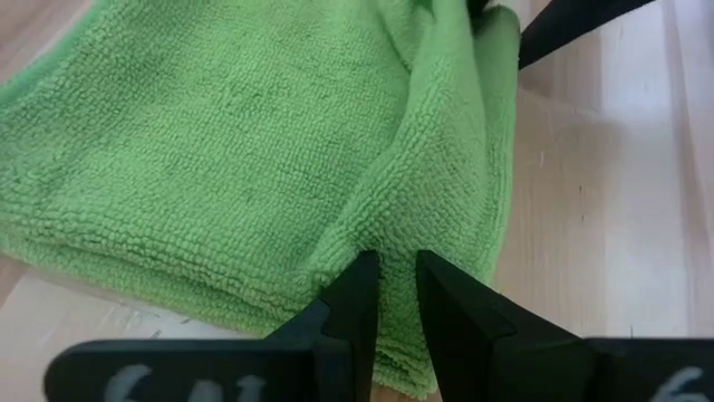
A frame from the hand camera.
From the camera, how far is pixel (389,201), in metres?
Pixel (389,201) is at a depth of 0.108 metres.

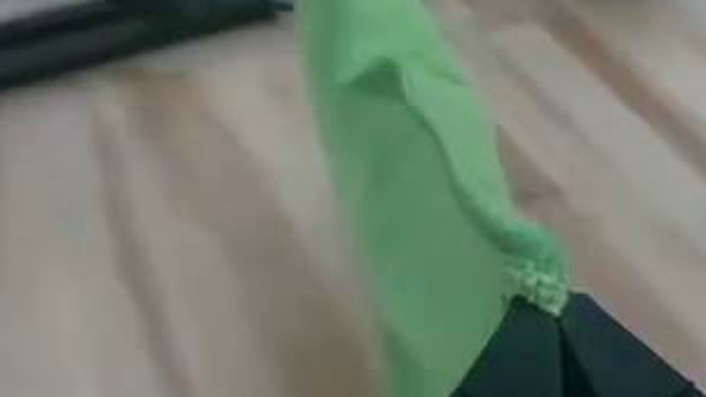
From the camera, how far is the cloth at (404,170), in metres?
The cloth at (404,170) is at a depth of 0.160 metres.

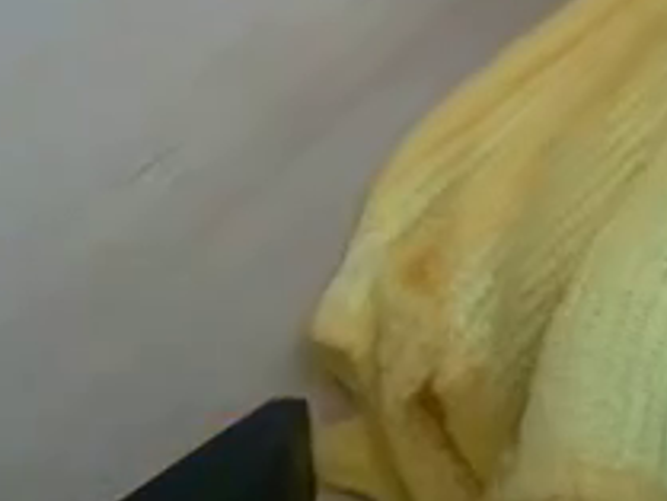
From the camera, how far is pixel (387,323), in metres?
Pixel (387,323) is at a depth of 0.117 metres.

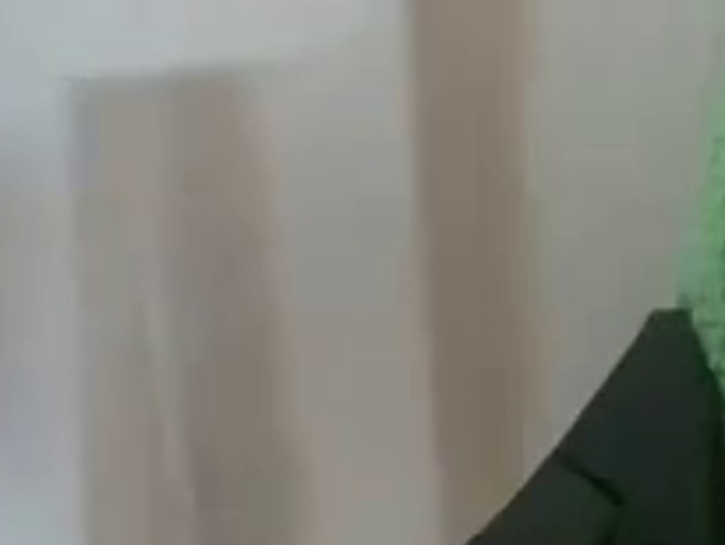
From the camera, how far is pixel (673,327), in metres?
Pixel (673,327) is at a depth of 0.097 metres.

